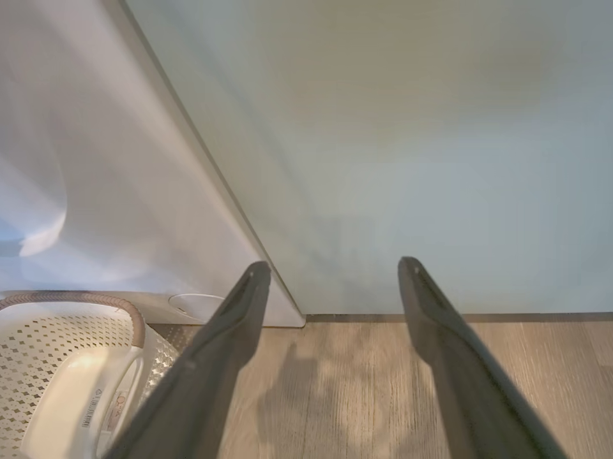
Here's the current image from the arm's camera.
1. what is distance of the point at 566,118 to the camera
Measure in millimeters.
145 mm.
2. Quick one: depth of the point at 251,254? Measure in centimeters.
29.2 cm.
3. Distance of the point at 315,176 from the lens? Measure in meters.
0.201 m.
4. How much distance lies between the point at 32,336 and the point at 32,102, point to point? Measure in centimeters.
46.2 cm.
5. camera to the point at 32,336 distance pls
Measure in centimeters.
48.5 cm.
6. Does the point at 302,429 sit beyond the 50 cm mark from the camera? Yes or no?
No.
